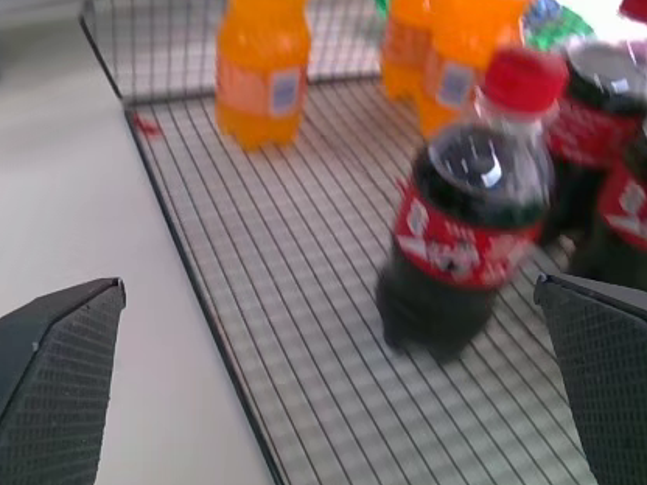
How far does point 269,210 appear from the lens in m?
0.383

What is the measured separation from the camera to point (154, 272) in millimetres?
331

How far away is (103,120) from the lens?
0.429m

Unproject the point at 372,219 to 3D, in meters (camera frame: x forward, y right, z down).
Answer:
(0.391, 0.030, -0.014)

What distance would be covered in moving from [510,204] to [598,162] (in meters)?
0.117

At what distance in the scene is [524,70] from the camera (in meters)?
0.233

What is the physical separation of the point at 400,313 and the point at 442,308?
0.024 m

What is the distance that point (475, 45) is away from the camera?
39.6 centimetres

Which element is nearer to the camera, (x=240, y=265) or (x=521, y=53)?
(x=521, y=53)

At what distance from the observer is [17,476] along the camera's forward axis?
0.061 m

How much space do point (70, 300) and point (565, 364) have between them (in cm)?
7.5

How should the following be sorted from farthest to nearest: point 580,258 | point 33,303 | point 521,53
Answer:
point 580,258 > point 521,53 > point 33,303

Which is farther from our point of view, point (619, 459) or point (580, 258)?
point (580, 258)

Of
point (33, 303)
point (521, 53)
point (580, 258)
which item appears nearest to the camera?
point (33, 303)

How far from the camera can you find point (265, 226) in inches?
14.67

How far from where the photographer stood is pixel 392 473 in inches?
10.54

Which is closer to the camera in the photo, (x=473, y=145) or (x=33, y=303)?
(x=33, y=303)

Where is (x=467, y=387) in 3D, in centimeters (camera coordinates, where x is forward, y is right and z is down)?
(30.8, 7.1, 7.2)

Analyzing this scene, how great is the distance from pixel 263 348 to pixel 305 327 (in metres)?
0.027

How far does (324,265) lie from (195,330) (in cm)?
8.7

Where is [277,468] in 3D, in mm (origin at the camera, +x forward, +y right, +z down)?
(258, -20, 97)

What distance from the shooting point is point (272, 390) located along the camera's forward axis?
0.946ft

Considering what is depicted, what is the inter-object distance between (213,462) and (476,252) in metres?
0.141
